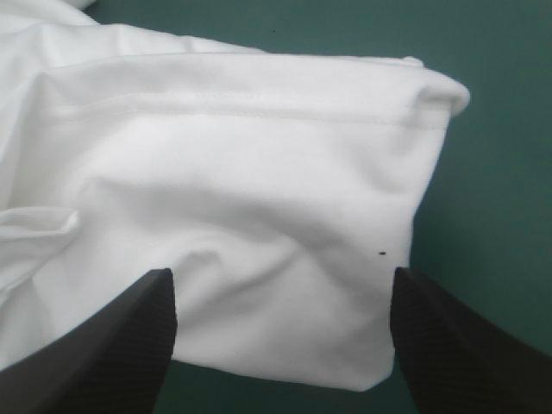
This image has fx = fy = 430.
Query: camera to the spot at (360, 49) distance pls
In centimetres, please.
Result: 19.8 centimetres
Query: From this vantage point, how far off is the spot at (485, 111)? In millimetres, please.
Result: 186 millimetres
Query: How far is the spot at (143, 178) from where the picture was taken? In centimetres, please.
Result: 20.4 centimetres
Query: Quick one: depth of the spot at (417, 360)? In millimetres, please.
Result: 103 millimetres
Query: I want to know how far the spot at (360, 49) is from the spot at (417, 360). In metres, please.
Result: 0.142 metres
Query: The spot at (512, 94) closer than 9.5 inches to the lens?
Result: yes
